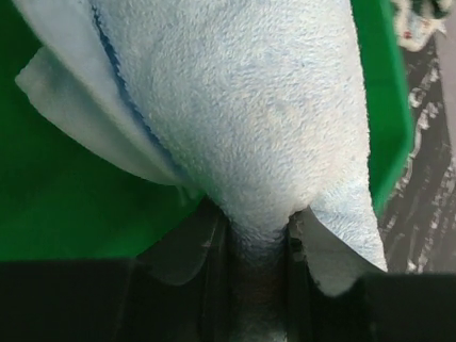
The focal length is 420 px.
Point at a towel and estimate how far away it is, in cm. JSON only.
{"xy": [186, 10], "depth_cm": 9.9}
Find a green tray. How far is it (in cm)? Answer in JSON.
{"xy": [14, 191], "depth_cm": 13.9}
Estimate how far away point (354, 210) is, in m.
0.128
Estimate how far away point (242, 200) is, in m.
0.108
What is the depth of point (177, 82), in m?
0.101
